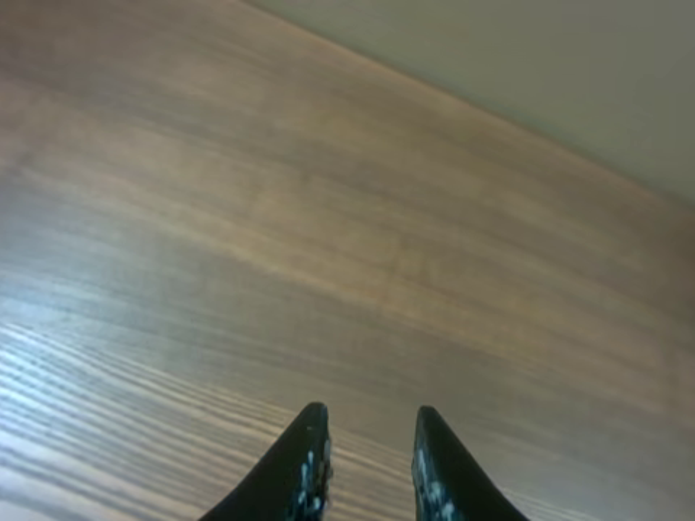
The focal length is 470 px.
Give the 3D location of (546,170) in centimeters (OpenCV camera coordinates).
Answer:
(29.0, -13.1, 66.4)

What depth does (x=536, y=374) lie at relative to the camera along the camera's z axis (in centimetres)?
49.0

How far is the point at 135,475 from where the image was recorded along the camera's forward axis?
0.351 m

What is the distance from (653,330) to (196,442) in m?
0.548

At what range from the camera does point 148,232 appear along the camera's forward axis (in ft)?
1.464

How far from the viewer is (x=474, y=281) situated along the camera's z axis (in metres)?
0.527

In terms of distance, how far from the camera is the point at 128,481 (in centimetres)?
34.8

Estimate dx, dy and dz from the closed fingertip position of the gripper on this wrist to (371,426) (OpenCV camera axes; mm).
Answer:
(17, 113, 320)

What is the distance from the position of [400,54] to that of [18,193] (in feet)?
1.613

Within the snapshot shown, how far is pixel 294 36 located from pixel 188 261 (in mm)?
371

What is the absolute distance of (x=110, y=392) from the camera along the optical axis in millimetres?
373

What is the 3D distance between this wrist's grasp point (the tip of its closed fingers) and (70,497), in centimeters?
33.7

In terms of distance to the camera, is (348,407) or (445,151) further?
(445,151)

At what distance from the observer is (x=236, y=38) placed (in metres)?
0.608

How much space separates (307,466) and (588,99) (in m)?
0.713

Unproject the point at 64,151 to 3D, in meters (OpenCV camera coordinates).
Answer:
(-0.269, -0.104, 0.463)

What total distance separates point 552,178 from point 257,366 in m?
0.492

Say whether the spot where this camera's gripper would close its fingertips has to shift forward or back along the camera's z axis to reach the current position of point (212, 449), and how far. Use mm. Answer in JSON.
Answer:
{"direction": "forward", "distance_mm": 278}

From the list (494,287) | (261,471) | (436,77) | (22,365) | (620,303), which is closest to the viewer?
(261,471)

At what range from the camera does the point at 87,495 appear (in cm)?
33.8

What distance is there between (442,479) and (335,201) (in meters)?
0.470

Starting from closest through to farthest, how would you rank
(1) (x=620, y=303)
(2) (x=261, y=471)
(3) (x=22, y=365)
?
(2) (x=261, y=471), (3) (x=22, y=365), (1) (x=620, y=303)

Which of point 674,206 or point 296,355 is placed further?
point 674,206

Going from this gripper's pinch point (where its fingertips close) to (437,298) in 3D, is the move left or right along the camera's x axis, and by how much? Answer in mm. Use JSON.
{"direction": "right", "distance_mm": 93}

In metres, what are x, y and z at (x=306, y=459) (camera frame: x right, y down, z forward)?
(-0.006, 0.032, 0.075)

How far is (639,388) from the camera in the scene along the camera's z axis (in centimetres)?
51.9
